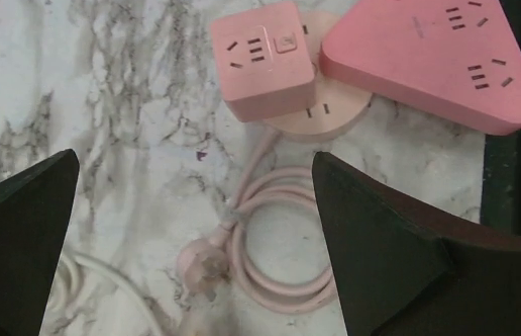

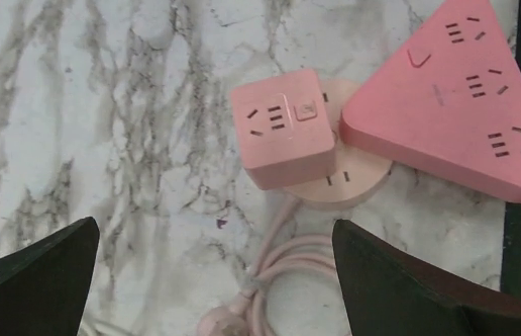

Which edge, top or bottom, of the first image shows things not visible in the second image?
bottom
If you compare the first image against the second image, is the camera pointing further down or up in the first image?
down
